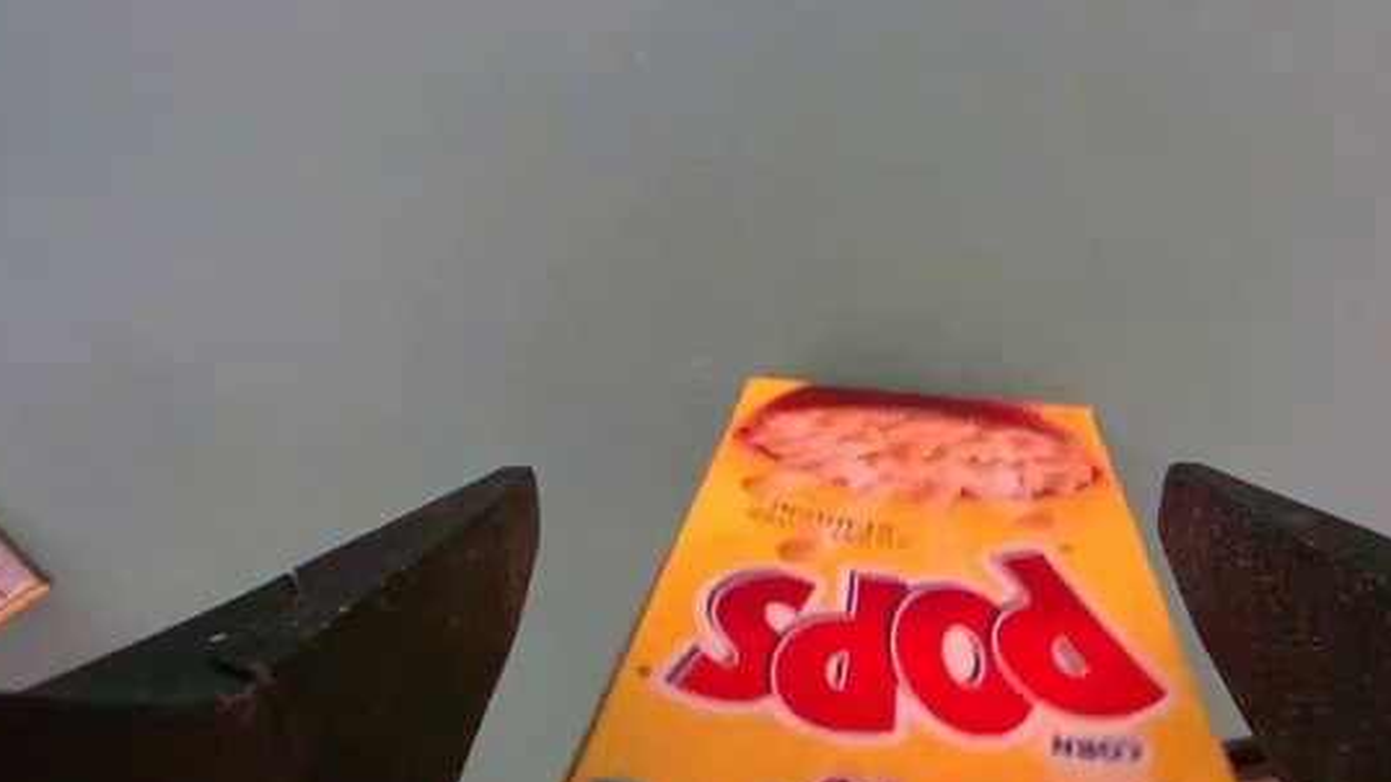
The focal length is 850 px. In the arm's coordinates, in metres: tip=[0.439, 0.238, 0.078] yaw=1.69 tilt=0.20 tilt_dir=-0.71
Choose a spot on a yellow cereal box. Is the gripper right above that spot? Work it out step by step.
Yellow cereal box: at (941, 622)
Where the gripper would land: (896, 291)
Error right in the picture ≈ 0.010 m
Error up in the picture ≈ -0.014 m
Picture right, in the arm's axes = (cos(yaw), sin(yaw)) = (cos(1.69), sin(1.69)) = (-0.119, 0.993)
Picture up, in the arm's axes = (-sin(yaw), cos(yaw)) = (-0.993, -0.119)
Move = error right * picture right + error up * picture up = 0.010 * (-0.119, 0.993) + (-0.014) * (-0.993, -0.119) = (0.013, 0.012) m
Goal = tip + move = (0.439, 0.238) + (0.013, 0.012) = (0.452, 0.250) m
Distance to move = sqrt(0.013^2 + 0.012^2) = 0.018 m
Lined up (within 0.02 m)? 0.018 < 0.02, so yes
